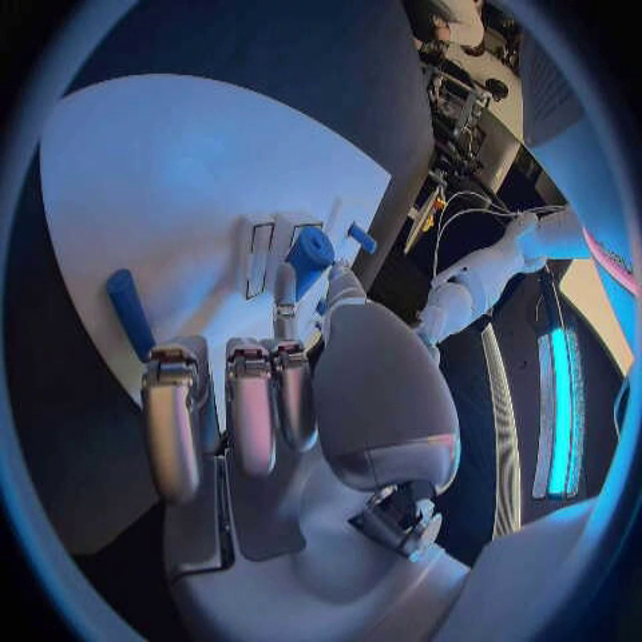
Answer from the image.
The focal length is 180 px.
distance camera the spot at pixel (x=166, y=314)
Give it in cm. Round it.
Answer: 10 cm
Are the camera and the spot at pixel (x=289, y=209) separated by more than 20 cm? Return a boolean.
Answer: false
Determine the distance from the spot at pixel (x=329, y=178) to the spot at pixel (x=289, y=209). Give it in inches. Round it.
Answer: 2 in
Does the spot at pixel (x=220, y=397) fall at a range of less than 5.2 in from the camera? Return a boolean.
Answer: false
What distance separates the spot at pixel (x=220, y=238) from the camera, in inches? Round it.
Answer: 4 in
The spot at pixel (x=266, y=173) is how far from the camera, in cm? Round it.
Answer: 10 cm
